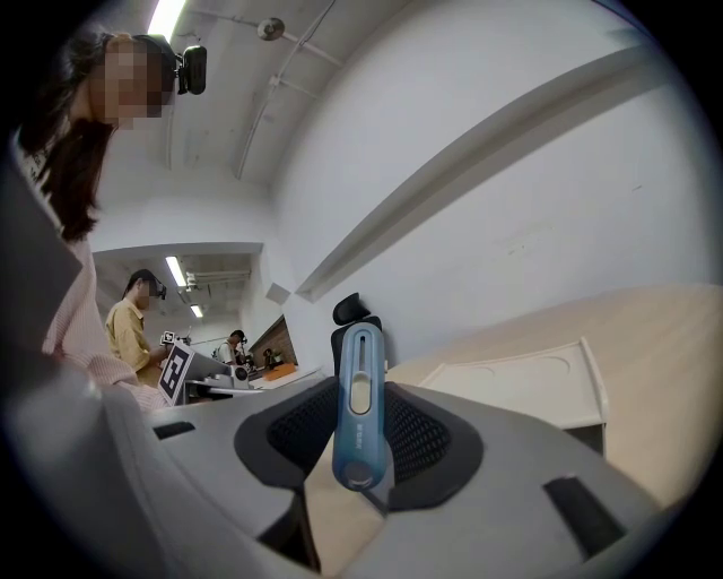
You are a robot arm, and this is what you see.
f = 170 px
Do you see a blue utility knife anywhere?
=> Yes
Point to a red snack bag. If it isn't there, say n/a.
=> n/a
